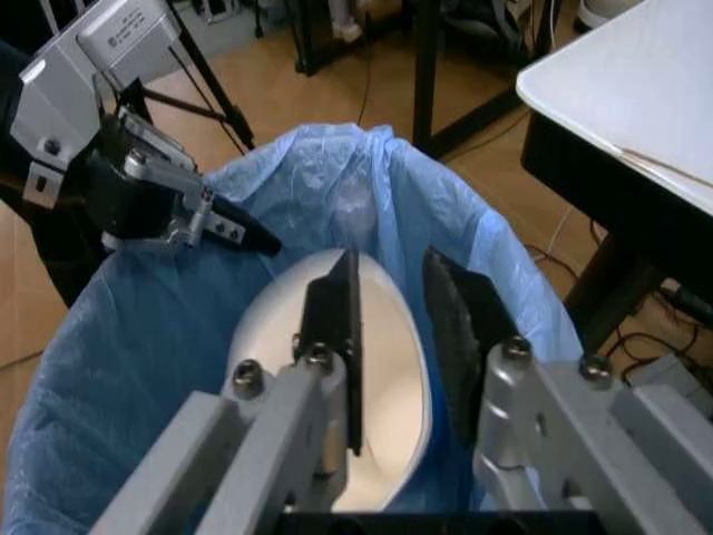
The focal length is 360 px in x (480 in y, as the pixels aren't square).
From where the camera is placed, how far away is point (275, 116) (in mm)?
1836

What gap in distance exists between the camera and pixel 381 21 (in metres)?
2.173

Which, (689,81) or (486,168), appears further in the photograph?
(486,168)

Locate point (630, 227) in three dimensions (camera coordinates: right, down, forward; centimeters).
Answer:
(17.4, -1.8, 22.6)

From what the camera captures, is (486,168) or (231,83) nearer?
(486,168)

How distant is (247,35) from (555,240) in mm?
2139

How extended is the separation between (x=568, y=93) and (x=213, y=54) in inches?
97.77

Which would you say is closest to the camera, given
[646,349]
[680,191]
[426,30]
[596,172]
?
[680,191]

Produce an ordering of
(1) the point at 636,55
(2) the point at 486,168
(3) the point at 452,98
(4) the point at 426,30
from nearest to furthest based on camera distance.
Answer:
(1) the point at 636,55 < (4) the point at 426,30 < (2) the point at 486,168 < (3) the point at 452,98

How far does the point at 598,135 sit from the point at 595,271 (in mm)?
131

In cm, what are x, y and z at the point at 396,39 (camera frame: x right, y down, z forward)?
(25.3, -104.3, 220.6)

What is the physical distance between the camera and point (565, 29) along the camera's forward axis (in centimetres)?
208.2

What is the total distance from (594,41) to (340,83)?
1.792m

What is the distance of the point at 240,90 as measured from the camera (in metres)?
2.018

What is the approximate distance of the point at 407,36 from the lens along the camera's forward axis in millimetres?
2211

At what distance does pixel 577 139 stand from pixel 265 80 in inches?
80.83

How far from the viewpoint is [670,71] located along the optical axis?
0.260 metres

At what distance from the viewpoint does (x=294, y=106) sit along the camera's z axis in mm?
1861

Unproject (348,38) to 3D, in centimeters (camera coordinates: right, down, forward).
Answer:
(-3.6, -90.4, 190.2)

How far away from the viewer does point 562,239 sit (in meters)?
1.225

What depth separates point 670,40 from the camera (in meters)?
0.285

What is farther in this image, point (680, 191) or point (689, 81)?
point (689, 81)

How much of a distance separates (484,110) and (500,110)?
9.7cm
